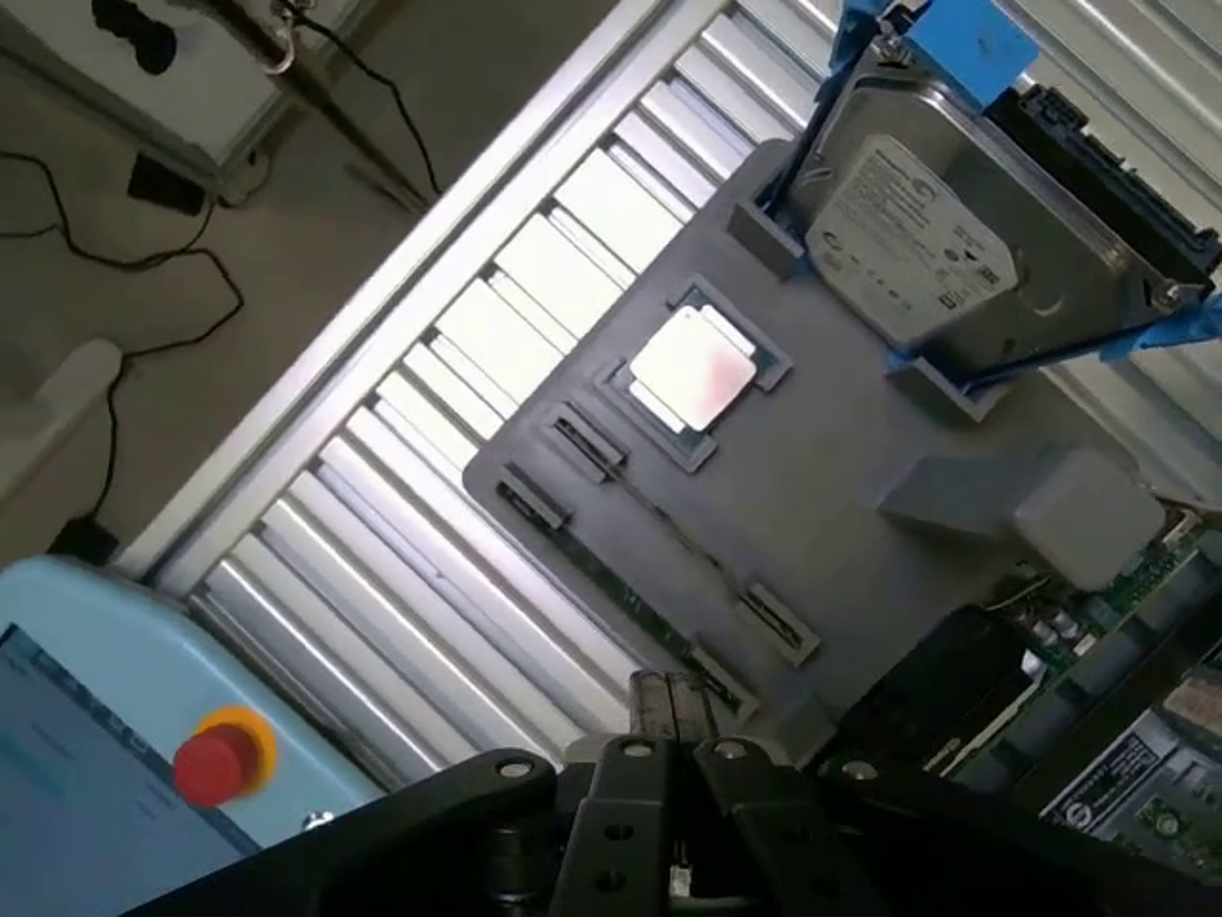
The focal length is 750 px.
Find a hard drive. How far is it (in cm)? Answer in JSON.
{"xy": [986, 237], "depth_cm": 20.7}
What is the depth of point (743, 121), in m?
0.335
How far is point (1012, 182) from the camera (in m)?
0.181
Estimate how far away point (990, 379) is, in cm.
28.0
